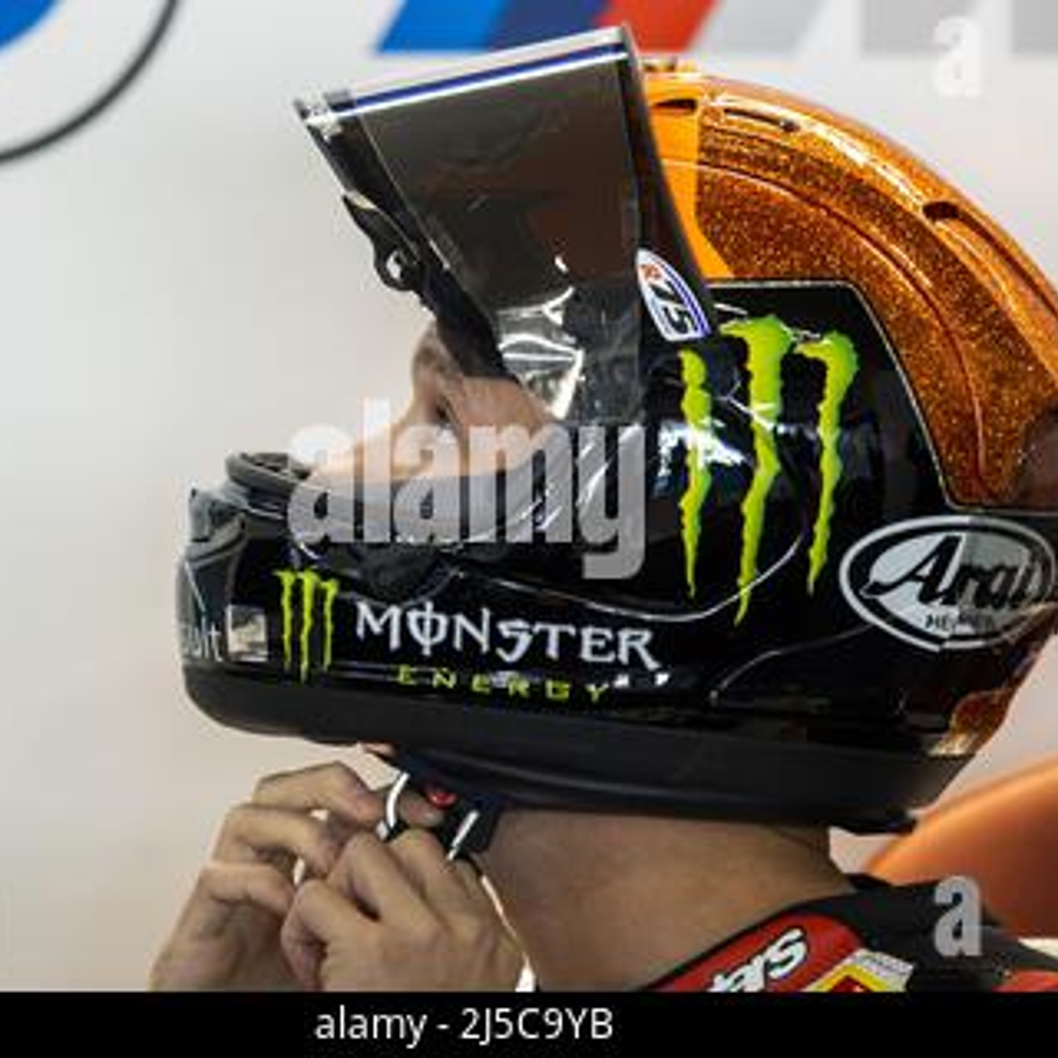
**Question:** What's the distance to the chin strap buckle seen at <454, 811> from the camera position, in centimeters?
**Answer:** 107.2 cm

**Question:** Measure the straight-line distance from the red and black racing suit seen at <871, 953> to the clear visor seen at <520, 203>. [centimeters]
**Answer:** 29.2 cm

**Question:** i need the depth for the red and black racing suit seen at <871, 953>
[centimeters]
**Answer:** 105.4 cm

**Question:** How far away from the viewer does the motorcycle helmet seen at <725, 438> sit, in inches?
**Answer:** 40.5 in

